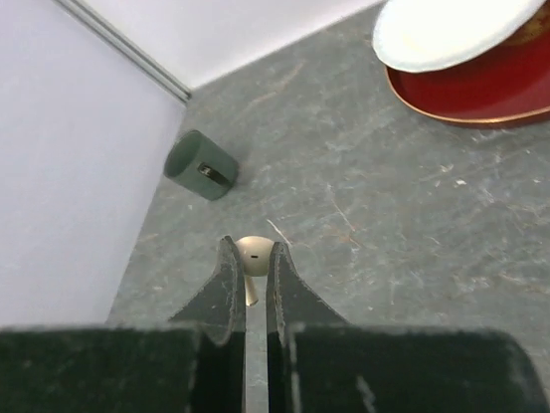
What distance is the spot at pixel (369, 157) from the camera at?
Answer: 19.0 inches.
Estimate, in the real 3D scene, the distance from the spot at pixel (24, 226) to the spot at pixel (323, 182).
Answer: 21.5 inches.
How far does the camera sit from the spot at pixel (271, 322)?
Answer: 3.0 inches.
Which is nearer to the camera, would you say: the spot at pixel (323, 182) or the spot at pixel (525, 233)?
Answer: The spot at pixel (525, 233).
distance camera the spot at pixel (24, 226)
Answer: 26.9 inches.
